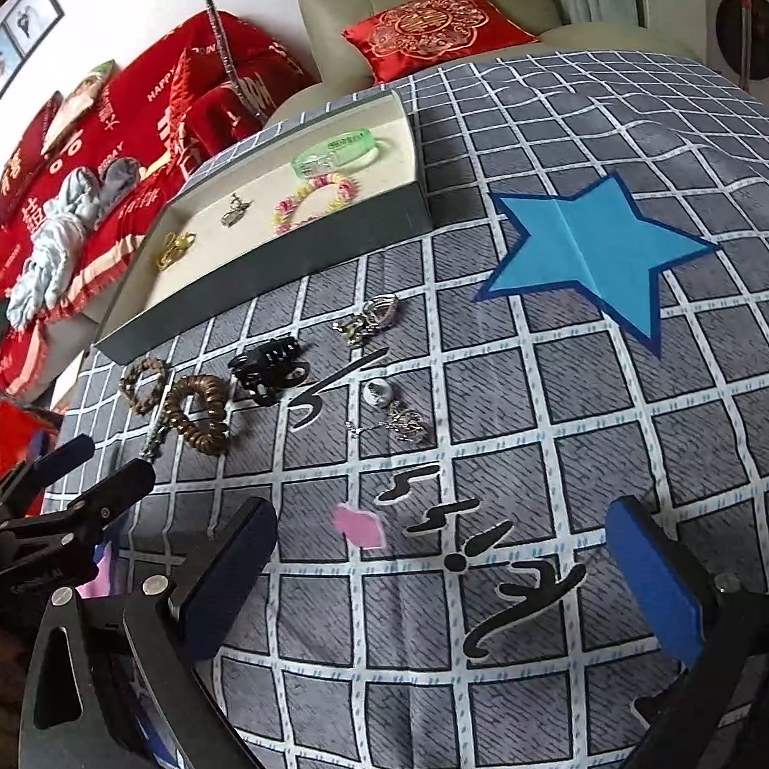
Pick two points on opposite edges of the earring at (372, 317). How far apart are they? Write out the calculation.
Physical size ≈ 3.2 cm
Opposite edges: (343, 336), (397, 302)
Size in pixels = √((397 − 343)² + (336 − 302)²) = 64 px
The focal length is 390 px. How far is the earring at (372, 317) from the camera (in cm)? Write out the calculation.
Distance = focal length × physical size / size in pixels = 390 × 3.2 / 64 = 19.5 cm
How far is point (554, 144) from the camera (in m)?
0.23
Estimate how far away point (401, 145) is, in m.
0.28
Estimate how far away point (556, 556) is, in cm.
11.9
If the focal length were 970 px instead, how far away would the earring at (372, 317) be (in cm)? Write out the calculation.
Distance = focal length × physical size / size in pixels = 970 × 3.2 / 64 = 48.5 cm
